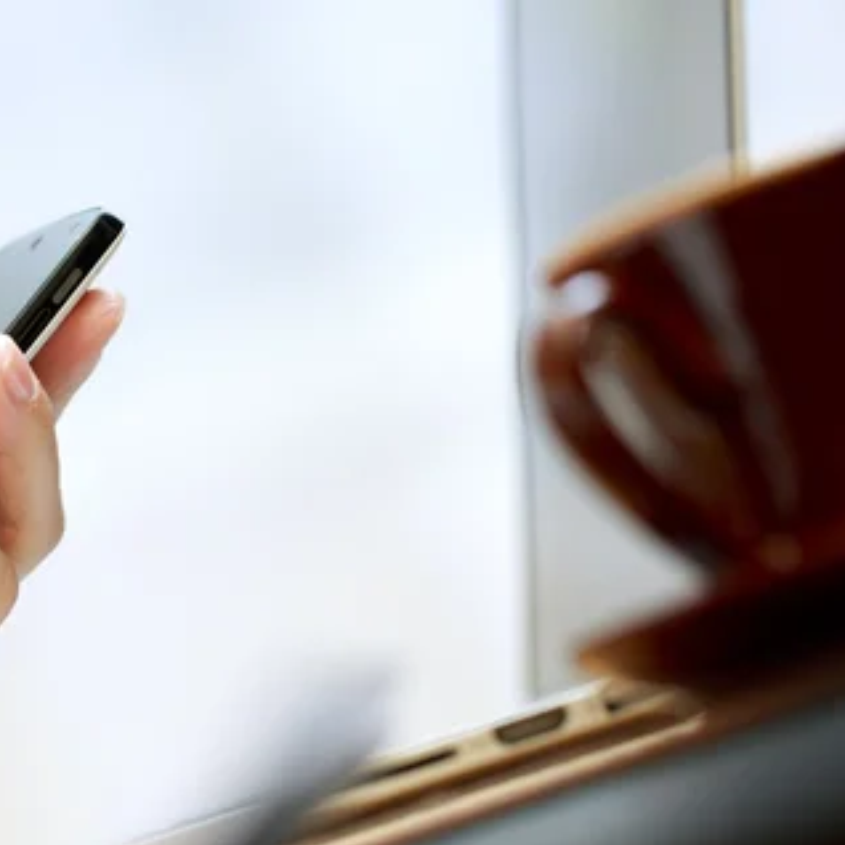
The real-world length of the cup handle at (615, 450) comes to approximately 0.042 metres.
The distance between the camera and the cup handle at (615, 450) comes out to 0.332 metres.
